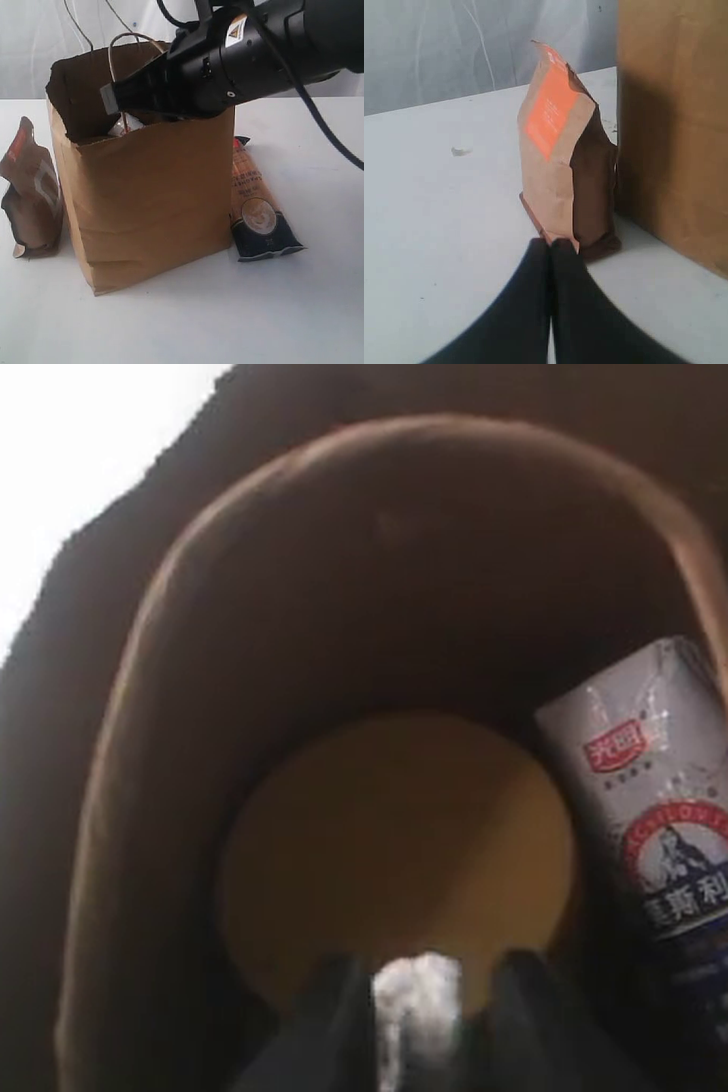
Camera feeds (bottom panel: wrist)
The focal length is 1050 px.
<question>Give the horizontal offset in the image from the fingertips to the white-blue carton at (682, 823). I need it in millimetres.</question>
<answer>Right by 66 mm.</answer>
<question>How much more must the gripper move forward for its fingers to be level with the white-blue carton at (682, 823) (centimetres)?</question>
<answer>~13 cm.</answer>
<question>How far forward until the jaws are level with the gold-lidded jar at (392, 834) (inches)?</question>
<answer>~6 in.</answer>
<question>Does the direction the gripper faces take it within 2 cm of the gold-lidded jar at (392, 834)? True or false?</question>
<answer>False.</answer>
